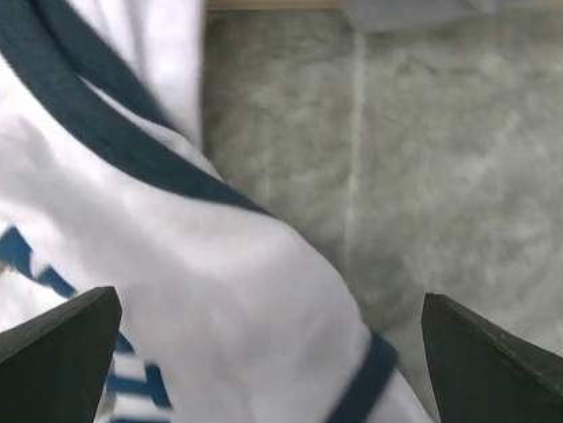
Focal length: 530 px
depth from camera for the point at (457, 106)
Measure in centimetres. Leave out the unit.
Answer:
26.3
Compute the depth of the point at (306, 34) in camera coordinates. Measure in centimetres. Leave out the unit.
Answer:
25.3
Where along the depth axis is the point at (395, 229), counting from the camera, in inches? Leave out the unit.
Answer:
9.9
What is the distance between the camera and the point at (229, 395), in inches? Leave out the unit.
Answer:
7.6
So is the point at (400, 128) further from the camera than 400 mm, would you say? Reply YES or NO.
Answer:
NO
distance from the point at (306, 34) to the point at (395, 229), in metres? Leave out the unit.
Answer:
0.100
